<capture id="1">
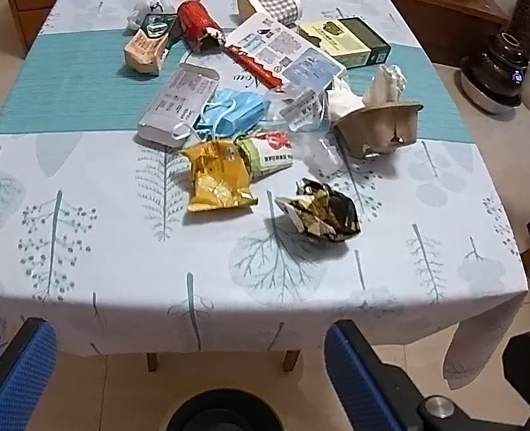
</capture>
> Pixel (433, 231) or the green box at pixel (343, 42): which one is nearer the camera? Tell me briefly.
Should be pixel (433, 231).
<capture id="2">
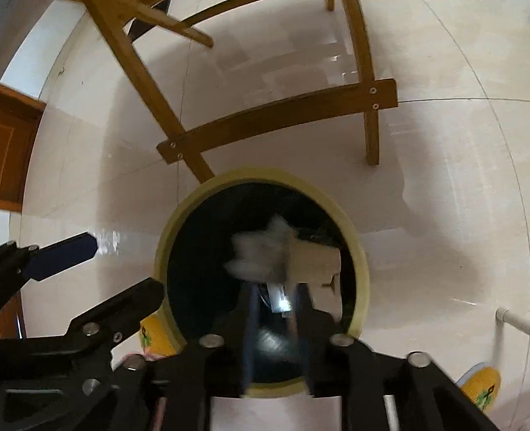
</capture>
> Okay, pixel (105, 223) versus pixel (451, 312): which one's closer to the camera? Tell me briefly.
Pixel (451, 312), it seems.
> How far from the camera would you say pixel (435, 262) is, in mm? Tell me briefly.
Approximately 369 mm.
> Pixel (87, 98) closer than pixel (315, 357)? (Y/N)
N
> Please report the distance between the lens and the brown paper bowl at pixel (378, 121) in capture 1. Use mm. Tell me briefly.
Somewhere near 434 mm.
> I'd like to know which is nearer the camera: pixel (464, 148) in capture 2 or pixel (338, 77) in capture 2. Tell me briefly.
Pixel (464, 148) in capture 2 is nearer.
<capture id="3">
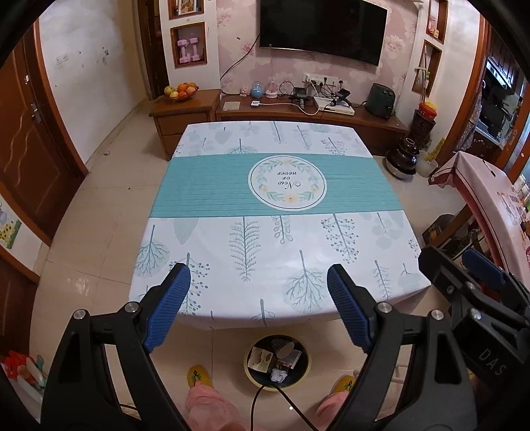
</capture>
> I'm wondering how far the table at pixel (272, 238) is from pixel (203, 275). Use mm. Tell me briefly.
~168 mm
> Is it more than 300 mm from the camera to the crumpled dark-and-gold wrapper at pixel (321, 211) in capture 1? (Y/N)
Y
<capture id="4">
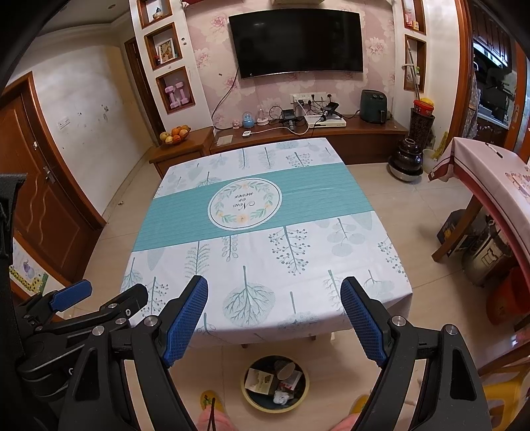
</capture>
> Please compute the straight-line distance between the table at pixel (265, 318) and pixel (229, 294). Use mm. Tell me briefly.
That's roughly 87 mm.
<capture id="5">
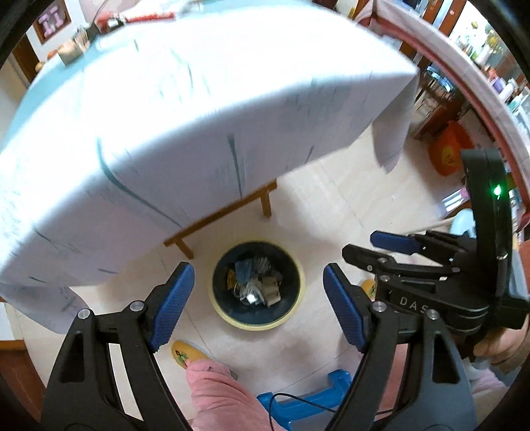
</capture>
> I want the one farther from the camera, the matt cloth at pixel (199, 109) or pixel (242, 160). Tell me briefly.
Pixel (242, 160) is the farther one.
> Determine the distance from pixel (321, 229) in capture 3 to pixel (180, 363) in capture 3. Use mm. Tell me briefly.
Looks like 932 mm.
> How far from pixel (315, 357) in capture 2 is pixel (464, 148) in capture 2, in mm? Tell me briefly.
Close to 503 mm.
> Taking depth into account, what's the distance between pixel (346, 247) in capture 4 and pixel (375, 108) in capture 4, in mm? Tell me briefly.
My estimate is 1784 mm.
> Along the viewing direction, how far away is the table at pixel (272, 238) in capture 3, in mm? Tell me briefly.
Close to 445 mm.
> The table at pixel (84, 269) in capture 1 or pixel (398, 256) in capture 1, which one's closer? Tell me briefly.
The nearer one is the table at pixel (84, 269) in capture 1.
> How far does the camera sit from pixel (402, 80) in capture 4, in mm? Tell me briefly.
Maybe 1401 mm.
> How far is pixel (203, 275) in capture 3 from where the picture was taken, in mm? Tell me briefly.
Its depth is about 384 mm.
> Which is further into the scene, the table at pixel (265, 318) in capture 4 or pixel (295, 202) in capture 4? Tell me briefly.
I'd go with pixel (295, 202) in capture 4.
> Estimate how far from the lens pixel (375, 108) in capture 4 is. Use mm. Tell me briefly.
It's about 1522 mm away.
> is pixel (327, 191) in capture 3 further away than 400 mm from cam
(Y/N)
Y
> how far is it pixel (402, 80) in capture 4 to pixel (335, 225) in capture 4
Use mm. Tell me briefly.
2156 mm
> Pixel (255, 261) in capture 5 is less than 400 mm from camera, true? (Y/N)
N
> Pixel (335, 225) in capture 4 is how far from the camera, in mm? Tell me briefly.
460 mm or so.
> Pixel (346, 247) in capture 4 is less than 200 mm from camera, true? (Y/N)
N
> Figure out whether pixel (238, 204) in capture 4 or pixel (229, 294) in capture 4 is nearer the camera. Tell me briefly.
Closer: pixel (229, 294) in capture 4
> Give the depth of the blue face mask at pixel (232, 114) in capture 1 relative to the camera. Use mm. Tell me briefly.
That's 466 mm.
